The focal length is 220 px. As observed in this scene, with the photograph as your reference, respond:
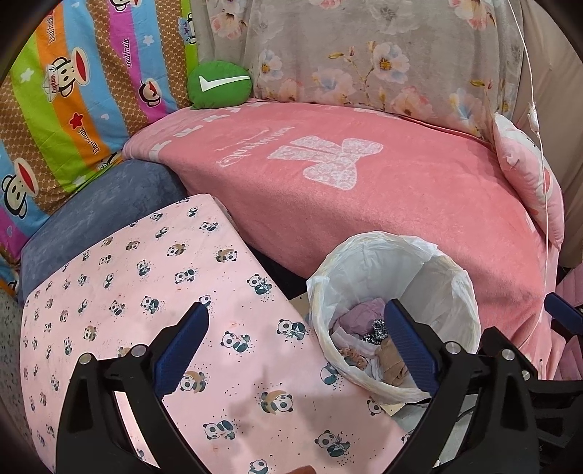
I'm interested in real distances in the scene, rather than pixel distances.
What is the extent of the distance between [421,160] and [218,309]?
21.58 inches

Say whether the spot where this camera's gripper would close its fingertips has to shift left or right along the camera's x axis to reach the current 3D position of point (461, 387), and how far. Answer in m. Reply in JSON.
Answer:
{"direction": "right", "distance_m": 0.052}

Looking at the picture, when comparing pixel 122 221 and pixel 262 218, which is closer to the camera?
pixel 262 218

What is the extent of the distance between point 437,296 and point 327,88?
919 mm

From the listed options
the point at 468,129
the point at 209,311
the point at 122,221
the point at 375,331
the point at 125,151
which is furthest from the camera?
the point at 125,151

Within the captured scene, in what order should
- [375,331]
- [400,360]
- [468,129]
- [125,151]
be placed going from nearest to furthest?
1. [400,360]
2. [375,331]
3. [468,129]
4. [125,151]

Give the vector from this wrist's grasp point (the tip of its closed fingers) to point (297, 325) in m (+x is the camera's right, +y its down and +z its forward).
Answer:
(0.001, 0.070, 0.129)

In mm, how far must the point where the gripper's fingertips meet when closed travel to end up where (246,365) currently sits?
153

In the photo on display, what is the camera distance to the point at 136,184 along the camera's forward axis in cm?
57.6

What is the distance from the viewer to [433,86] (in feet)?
1.88

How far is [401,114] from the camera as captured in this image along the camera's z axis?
0.75 metres

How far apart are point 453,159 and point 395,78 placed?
425 millimetres

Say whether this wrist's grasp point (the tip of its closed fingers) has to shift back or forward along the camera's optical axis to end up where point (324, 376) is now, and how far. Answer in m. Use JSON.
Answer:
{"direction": "forward", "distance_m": 0.082}

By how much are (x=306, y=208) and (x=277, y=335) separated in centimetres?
23.4

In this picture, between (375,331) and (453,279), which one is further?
(375,331)

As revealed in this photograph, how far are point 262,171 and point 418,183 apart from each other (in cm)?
32.6

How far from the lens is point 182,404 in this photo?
7.09 inches

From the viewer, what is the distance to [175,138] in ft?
2.12

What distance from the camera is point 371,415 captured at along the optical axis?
0.17 meters

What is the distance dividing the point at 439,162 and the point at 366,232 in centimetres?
33.4

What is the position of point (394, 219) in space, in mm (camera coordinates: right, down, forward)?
(157, -32, 337)

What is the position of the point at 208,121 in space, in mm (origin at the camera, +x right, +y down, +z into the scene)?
(-349, -466, 752)

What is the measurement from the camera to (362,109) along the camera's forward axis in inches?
31.88

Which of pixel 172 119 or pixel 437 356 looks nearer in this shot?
pixel 437 356

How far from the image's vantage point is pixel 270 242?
20.44 inches

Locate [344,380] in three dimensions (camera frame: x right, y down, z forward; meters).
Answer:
(0.053, 0.155, 0.206)

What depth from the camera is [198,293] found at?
0.954ft
